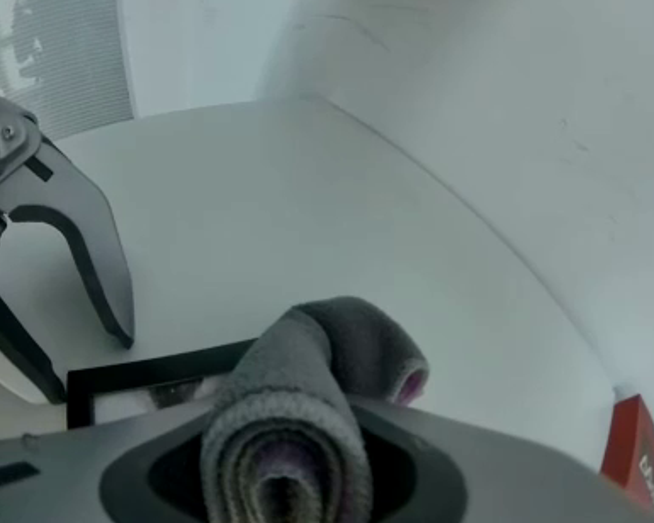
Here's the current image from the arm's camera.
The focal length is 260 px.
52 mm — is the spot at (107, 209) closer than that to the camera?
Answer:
no
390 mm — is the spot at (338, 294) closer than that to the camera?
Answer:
yes
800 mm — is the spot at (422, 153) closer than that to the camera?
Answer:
yes
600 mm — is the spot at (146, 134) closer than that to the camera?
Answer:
yes
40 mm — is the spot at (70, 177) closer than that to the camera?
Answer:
no
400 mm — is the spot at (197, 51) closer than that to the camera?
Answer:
no
